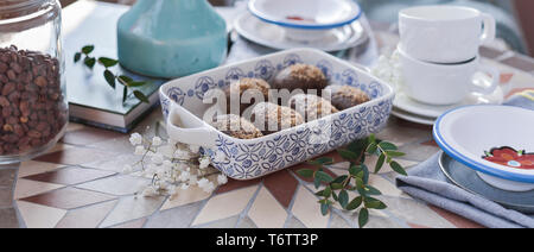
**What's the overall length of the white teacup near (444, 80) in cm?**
10.8 cm.

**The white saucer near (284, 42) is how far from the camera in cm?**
116.0 cm.

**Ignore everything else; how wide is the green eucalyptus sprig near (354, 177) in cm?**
9.5 cm.

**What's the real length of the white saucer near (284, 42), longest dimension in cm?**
18.2 cm.

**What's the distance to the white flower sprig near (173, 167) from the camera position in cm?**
85.8 cm.

